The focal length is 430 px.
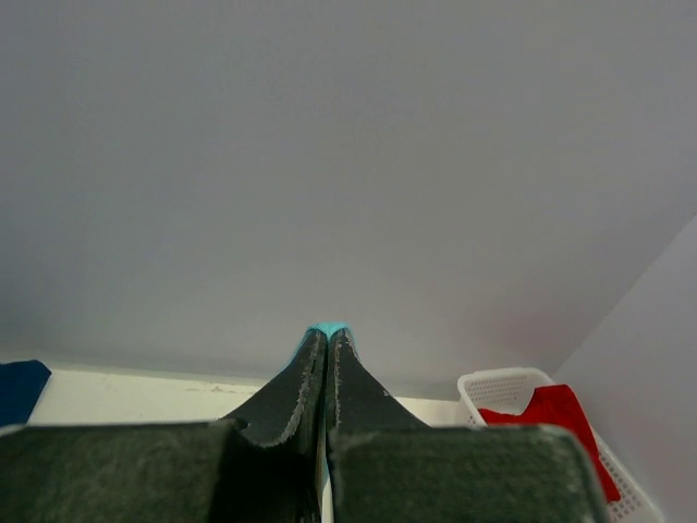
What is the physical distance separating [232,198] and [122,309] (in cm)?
26.0

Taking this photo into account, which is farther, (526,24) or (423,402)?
(423,402)

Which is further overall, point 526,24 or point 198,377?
point 198,377

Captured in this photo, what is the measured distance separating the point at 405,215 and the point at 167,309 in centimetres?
39.5

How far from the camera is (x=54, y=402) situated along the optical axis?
0.63 m

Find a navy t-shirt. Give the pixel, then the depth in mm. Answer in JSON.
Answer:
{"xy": [20, 388], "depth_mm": 592}

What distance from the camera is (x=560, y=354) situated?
93.2 centimetres

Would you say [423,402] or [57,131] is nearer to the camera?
[57,131]

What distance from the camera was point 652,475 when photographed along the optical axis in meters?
0.75

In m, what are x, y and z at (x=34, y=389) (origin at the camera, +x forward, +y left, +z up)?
(0.607, 0.465, -0.180)

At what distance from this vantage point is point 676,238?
2.517 feet

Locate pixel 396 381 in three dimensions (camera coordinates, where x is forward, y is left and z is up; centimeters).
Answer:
(88.2, -8.6, -24.3)

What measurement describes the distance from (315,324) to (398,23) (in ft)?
1.54

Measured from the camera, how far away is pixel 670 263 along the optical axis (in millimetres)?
775

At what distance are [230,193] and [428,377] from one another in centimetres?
56.7

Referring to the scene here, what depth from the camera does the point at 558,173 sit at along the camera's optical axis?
630 millimetres

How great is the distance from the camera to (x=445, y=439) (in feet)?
0.11

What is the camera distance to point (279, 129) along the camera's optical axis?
514 millimetres

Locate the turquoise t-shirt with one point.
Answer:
(327, 328)
